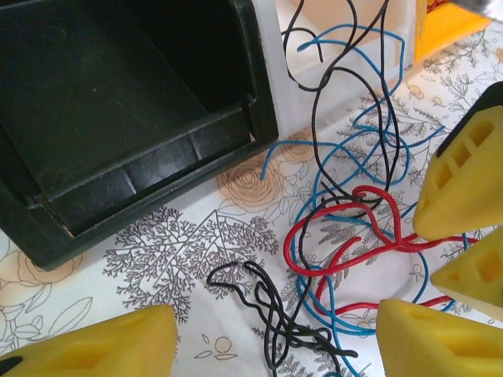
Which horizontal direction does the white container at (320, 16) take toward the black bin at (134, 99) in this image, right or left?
left
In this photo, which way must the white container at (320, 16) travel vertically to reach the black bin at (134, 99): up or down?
down
